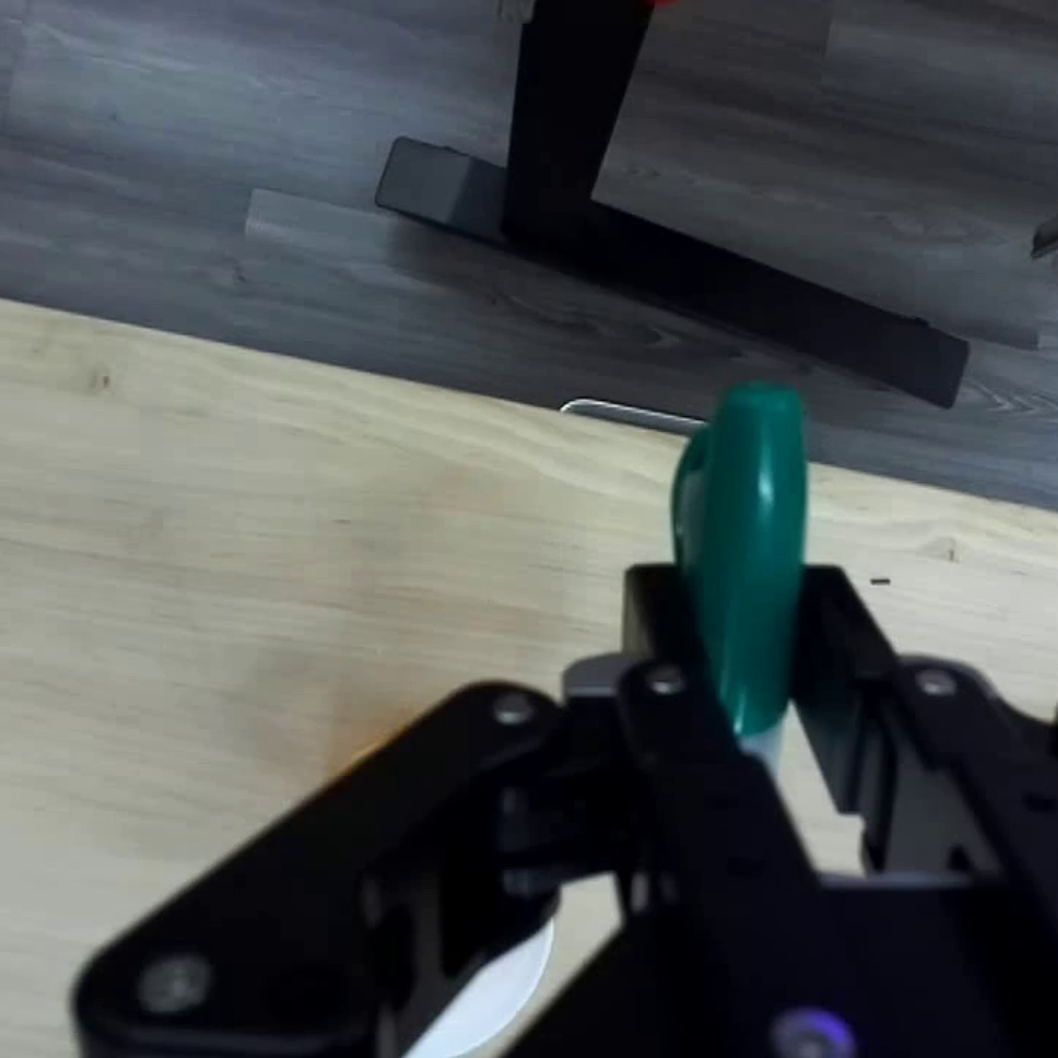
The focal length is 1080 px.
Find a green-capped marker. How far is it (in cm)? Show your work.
Position in the image: (738, 490)
Opposite edges: (681, 569), (801, 569)
Apparent size = 801 − 681 = 120 px
True size ≈ 1.8 cm
Distance = focal length × true size ÷ apparent size = 1080 × 1.8 ÷ 120 = 16.2 cm
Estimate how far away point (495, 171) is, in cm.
117.9
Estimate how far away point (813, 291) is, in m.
1.233
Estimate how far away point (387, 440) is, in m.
0.350
